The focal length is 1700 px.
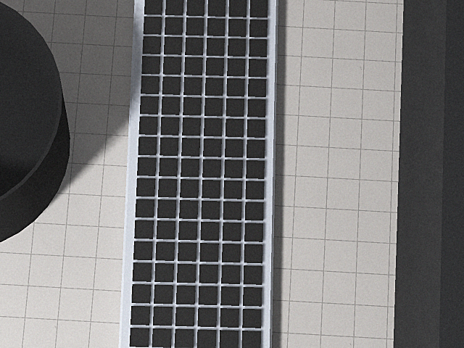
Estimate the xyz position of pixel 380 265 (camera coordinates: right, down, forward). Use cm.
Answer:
(13.0, 8.0, 147.5)

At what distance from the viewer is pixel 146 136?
1.493m

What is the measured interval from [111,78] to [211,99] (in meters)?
0.095

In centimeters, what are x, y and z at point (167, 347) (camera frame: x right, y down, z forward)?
(-5.5, 14.7, 143.6)

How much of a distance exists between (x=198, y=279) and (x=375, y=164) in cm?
19.1

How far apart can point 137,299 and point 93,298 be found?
1.66 inches

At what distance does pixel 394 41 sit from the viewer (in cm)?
153.7

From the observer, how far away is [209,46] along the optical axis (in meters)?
1.516

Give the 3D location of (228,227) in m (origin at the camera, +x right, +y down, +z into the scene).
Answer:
(-0.003, 0.046, 1.466)

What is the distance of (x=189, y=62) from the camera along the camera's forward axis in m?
1.511

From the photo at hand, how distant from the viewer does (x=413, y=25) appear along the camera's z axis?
1.436 m

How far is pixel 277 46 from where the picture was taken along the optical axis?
152.2cm

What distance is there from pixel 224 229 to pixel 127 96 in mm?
156

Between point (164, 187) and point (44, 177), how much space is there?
0.115 m

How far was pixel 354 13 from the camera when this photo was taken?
1545mm

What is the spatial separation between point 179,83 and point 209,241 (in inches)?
5.76

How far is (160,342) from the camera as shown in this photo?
1.436 meters

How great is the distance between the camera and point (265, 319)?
4.742ft
